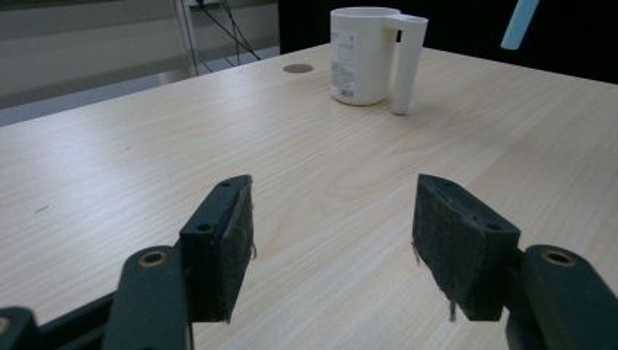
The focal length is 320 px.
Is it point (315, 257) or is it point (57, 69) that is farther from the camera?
point (57, 69)

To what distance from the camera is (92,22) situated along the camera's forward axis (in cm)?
117.7

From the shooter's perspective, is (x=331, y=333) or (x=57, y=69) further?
(x=57, y=69)

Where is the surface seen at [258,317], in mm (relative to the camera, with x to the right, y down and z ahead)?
(-26, 74, 164)

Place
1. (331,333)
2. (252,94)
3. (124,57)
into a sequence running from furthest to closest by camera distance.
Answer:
(124,57)
(252,94)
(331,333)

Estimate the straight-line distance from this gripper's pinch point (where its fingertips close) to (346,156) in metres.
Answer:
0.178

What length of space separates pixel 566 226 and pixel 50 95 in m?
1.557

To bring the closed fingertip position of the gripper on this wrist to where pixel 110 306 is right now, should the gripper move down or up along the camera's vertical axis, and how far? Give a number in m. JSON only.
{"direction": "down", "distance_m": 0.019}

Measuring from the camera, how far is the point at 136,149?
30.2 cm

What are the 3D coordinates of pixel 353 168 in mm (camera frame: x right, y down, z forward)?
(38, -6, 274)

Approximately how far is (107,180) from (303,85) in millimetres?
273

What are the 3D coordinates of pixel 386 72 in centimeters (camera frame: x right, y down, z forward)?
(8.8, -11.7, 36.0)

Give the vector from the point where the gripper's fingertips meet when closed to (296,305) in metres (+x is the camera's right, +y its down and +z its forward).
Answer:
(-0.016, 0.062, 0.056)

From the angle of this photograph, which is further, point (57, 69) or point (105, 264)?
point (57, 69)

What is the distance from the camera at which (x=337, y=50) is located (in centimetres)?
35.0

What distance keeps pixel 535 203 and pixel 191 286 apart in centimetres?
25.4

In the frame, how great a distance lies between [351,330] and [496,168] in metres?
0.199

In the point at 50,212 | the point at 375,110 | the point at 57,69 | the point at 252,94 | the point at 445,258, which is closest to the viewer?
the point at 445,258

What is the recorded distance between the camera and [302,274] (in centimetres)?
18.5

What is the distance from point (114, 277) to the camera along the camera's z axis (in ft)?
0.603

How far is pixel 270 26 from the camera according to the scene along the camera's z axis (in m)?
1.638

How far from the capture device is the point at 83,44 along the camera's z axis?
1187mm

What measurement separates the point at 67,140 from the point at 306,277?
0.962 feet

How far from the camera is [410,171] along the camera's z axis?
26.9 centimetres

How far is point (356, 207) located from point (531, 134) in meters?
0.219

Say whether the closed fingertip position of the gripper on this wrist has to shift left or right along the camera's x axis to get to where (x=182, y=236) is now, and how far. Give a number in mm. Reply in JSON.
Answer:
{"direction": "left", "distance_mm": 37}

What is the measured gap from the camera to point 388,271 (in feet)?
0.610
